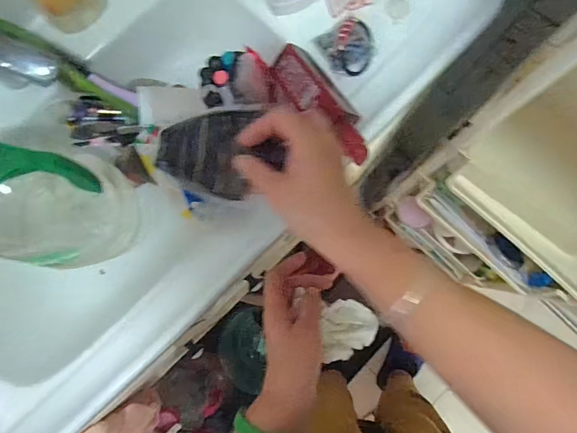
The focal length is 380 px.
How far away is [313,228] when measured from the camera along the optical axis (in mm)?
292

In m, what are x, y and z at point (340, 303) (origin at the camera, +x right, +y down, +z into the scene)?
(0.055, 0.093, 0.405)

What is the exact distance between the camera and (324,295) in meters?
0.403

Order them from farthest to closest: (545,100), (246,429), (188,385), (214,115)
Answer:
(188,385)
(545,100)
(214,115)
(246,429)

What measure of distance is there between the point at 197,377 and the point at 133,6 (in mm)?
848

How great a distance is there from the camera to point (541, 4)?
0.474 metres

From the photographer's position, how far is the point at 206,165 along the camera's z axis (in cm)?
38.4

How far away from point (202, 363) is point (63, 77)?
0.779 metres

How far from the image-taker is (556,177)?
1.756 feet

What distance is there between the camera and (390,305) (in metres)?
0.268

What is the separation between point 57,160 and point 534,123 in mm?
617

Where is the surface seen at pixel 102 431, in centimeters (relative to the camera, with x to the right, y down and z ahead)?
(-32.9, 38.1, 67.7)

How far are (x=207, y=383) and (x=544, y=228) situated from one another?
85.4cm

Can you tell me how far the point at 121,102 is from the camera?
0.521 m

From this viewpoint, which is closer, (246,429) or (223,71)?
(246,429)

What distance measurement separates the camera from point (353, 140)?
0.434m

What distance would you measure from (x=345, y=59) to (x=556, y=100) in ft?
0.943

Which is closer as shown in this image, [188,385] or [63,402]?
[63,402]

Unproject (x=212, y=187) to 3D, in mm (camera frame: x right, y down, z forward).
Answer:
(-76, -29, 382)

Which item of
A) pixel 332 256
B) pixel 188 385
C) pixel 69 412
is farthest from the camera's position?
pixel 188 385

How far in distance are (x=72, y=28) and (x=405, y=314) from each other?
56.1 cm

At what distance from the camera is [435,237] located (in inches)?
32.95
